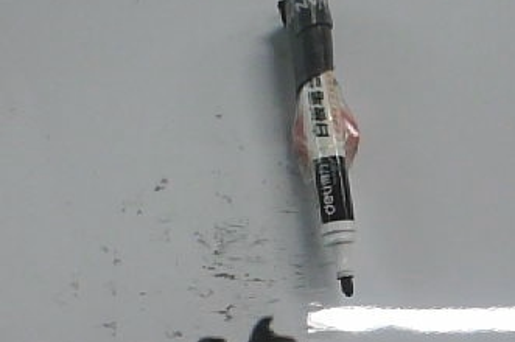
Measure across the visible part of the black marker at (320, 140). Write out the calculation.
Actual size ≈ 3.0 cm
Edge pixels: (294, 147), (358, 132)
Size in the image = √((358 − 294)² + (147 − 132)²) = 66 px
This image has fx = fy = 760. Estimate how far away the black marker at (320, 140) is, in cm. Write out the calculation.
Distance = focal length × actual size / size in the image = 760 × 3.0 / 66 = 34.5 cm
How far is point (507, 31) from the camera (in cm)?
35.6
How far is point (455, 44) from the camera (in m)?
0.356
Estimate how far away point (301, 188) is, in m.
0.345
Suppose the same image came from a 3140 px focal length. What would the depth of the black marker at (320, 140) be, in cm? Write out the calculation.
Distance = focal length × actual size / size in the image = 3140 × 3.0 / 66 = 142.7 cm
